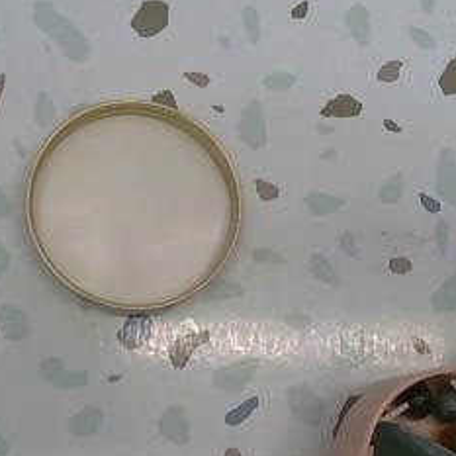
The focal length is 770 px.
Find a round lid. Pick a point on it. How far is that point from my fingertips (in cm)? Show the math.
Where the fingertips would meet: pixel (148, 439), depth ~ 14.8 cm
Round lid: pixel (132, 194), depth ~ 31.3 cm
Ahead = object depth - fingertip depth = 31.3 - 14.8 = 16.5 cm
Right of the fingertips ~ -1.6 cm
Down from the fingertips ~ -7.3 cm
Straight-line distance = sqrt(ahead**2 + right**2 + down**2) = sqrt(16.5**2 + (-1.6)**2 + (-7.3)**2) = 18.1 cm
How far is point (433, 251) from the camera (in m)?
0.33
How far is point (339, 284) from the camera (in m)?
0.32
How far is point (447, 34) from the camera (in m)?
0.35
